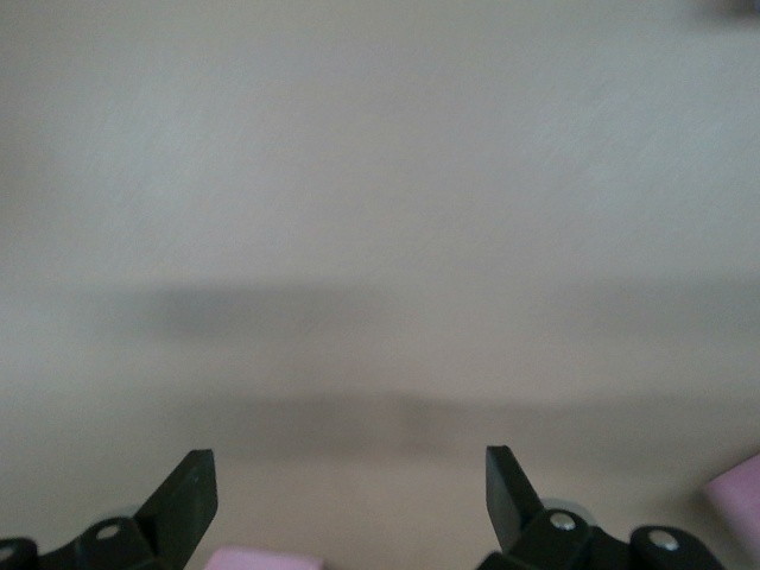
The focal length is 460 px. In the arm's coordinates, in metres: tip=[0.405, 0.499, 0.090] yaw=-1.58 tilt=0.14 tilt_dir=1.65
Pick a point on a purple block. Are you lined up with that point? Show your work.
Purple block: pixel (734, 489)
Going straight down, the gripper lands at: (385, 372)
Gap right in the image ≈ 0.184 m
Gap up in the image ≈ -0.057 m
Image right, in the arm's axes = (cos(yaw), sin(yaw)) = (cos(-1.58), sin(-1.58)) = (-0.009, -1.000)
Image up, in the arm's axes = (-sin(yaw), cos(yaw)) = (1.000, -0.009)
Move = gap right × image right + gap up × image up = 0.184 × (-0.009, -1.000) + (-0.057) × (1.000, -0.009) = (-0.059, -0.183) m
Goal = tip + move = (0.405, 0.499) + (-0.059, -0.183) = (0.346, 0.316) m
Distance to move = √((-0.059)² + (-0.183)²) = 0.192 m
Lined up (within 0.02 m)? 0.192 ≥ 0.02, so no
